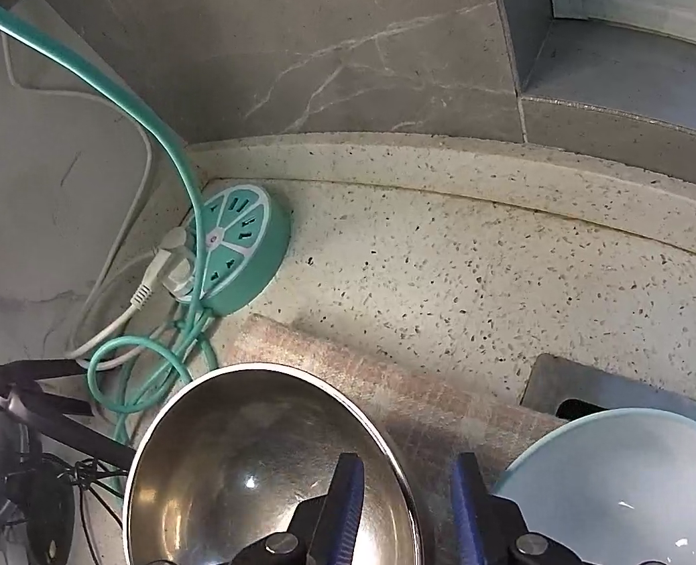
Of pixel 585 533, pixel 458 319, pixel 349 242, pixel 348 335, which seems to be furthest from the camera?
pixel 349 242

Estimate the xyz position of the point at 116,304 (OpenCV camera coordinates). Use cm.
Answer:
(-24.4, 1.2, 38.8)

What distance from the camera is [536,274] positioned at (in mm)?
236

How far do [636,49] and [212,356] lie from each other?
37.5 centimetres

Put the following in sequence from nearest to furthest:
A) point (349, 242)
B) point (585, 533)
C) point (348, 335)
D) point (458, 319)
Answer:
point (585, 533) → point (458, 319) → point (348, 335) → point (349, 242)

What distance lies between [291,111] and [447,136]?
0.414ft

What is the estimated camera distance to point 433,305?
255 mm

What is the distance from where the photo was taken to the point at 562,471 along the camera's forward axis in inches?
4.45

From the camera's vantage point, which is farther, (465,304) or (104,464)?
(104,464)

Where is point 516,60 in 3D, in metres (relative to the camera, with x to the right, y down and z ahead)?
(0.081, -0.121, 0.182)

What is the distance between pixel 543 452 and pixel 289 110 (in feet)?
0.97

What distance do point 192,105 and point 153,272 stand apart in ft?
0.56

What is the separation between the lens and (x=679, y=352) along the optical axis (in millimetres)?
174

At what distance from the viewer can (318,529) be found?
0.258 ft

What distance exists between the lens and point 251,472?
0.17m

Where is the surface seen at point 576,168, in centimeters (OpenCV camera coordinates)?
(12.6, -7.1, 20.6)

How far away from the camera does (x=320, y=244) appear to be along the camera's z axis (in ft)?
1.06

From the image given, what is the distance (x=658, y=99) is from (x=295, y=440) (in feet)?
0.83

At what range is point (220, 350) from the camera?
317 mm

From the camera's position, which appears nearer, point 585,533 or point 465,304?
point 585,533

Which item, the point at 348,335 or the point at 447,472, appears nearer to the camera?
the point at 447,472

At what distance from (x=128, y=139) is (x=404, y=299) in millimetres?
327

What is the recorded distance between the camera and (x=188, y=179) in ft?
0.69
